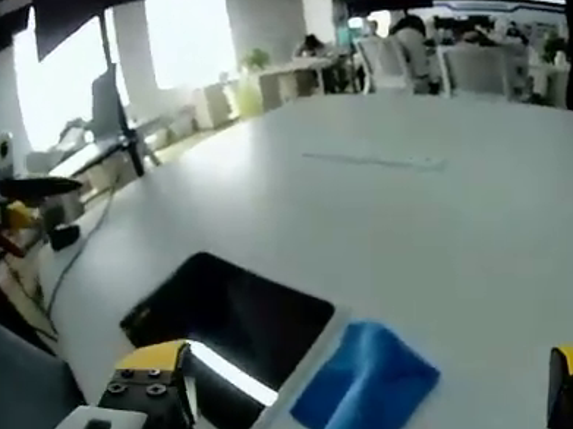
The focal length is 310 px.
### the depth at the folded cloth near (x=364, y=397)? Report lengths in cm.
Roughly 18.5 centimeters

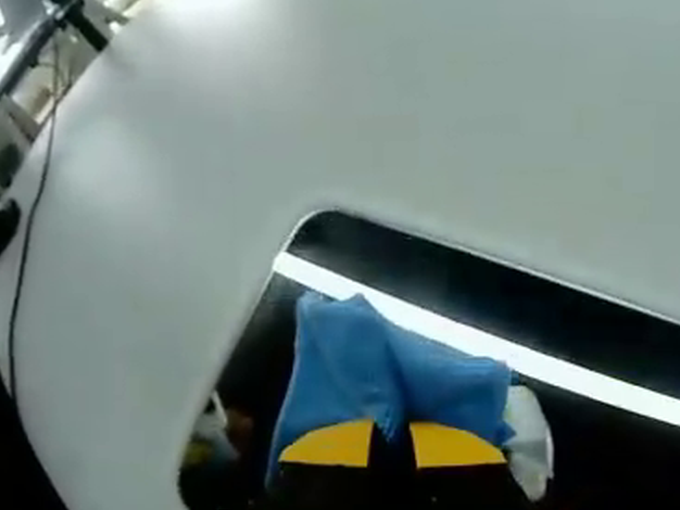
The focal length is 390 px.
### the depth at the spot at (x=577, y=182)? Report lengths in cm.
Roughly 14.6 centimeters

